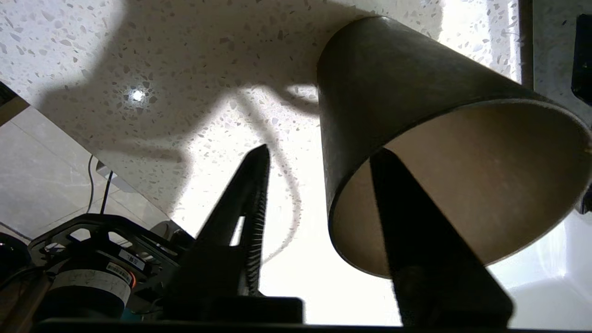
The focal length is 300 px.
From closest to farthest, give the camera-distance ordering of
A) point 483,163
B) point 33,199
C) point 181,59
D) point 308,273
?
point 483,163 → point 181,59 → point 308,273 → point 33,199

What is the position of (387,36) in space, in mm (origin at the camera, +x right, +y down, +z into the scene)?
(40, -60, 132)

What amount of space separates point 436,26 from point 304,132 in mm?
99

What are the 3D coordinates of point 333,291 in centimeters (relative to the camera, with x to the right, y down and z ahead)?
(4.2, 14.1, 35.1)

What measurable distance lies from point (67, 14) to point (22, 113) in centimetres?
140.3

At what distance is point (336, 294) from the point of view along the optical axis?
14.00 inches

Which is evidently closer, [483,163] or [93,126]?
[483,163]

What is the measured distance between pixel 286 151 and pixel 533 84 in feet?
0.536

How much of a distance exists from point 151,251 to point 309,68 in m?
0.346

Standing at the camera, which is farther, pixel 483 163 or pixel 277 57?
pixel 277 57

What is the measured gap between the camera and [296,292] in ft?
1.134

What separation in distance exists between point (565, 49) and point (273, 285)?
307 mm

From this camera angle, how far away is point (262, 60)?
0.172 m

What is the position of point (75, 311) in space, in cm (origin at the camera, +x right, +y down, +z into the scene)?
(-24.4, 15.4, 32.7)

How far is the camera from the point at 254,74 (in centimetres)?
17.7

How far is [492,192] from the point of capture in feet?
0.441

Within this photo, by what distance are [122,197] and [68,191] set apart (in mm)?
342

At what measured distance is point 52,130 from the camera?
1.232 meters

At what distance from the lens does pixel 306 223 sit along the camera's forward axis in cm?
26.8

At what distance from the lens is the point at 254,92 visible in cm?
18.5

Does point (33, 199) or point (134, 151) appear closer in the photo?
point (134, 151)

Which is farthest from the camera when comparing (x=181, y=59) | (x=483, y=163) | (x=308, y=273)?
(x=308, y=273)

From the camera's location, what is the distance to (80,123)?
18.9 centimetres
